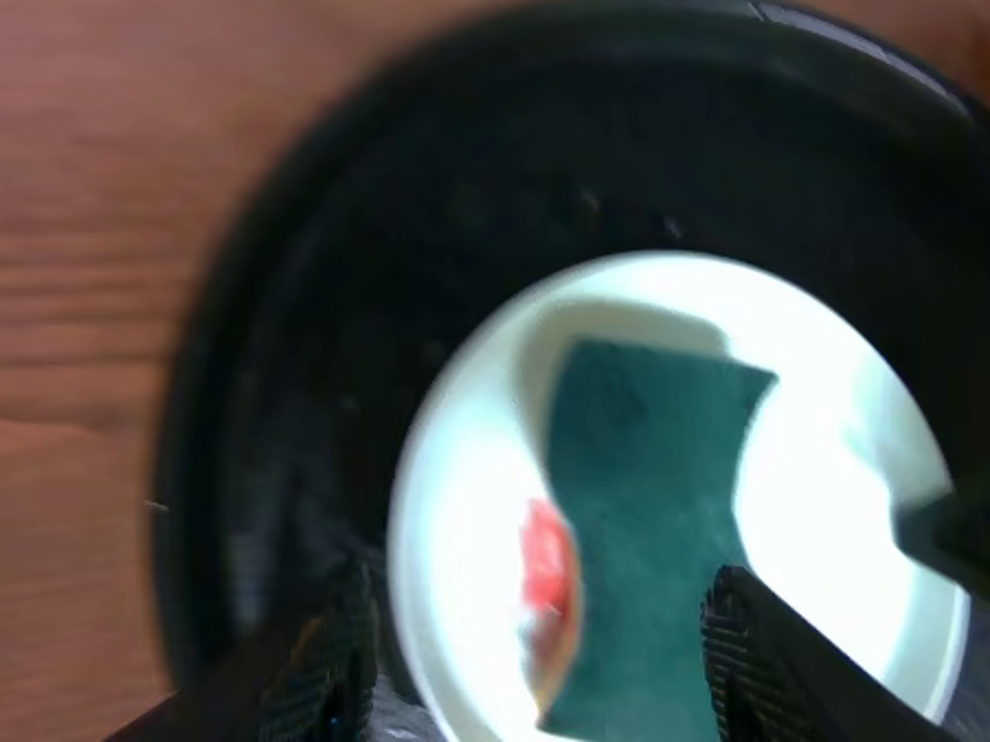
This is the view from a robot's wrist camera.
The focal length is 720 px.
If we only count the gripper's forward direction, how far is the mint-green plate @ 833,446 from the fingertips? A rough figure will do. Write numbers in words.
One hundred forty-five millimetres.
Would the gripper still be short of the green sponge @ 650,499 after advancing 300 millimetres in the direction it points? (yes/no)
No.
If I wanted my jaws lined up with the mint-green plate @ 833,446, how far would I slide sideways? A rough figure will do. Write numbers in words.
Right: one hundred six millimetres.
The green sponge @ 650,499, left or right of the fingertips, and how much? A rough figure will do. Write numbers in words.
Right: thirty-five millimetres.
